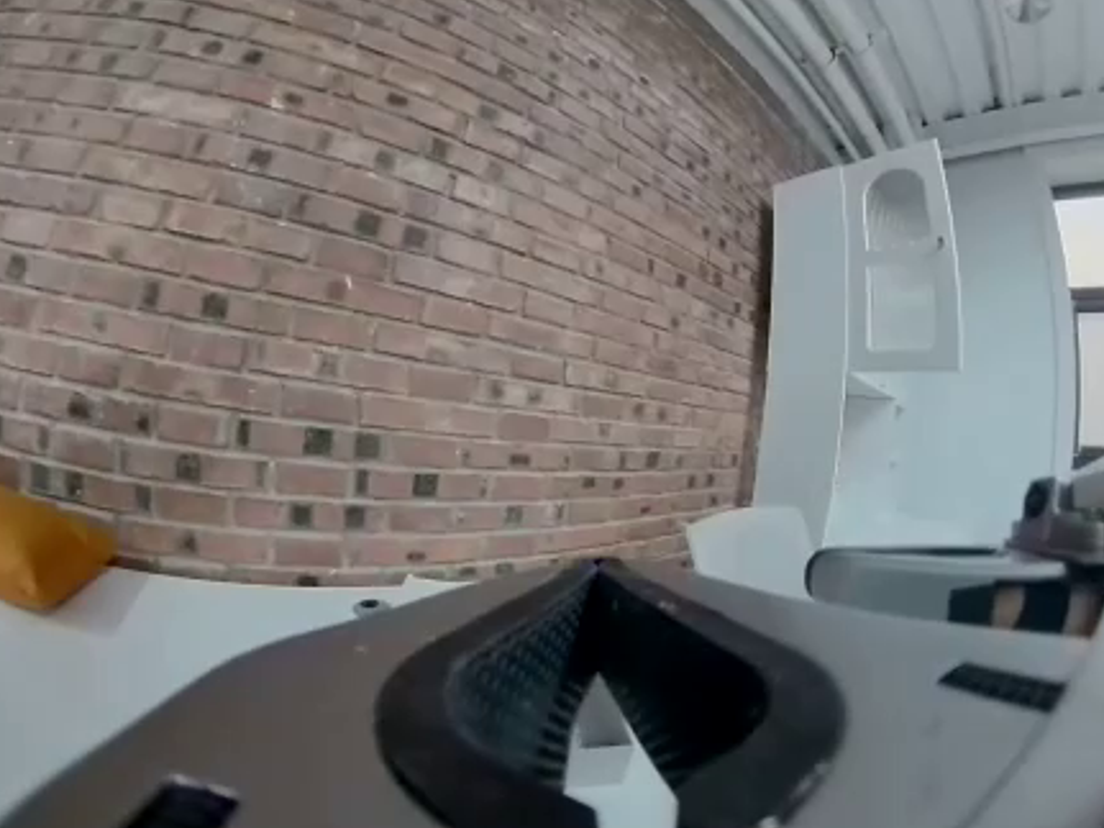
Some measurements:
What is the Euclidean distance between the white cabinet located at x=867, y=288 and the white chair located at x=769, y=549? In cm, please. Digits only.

73.8

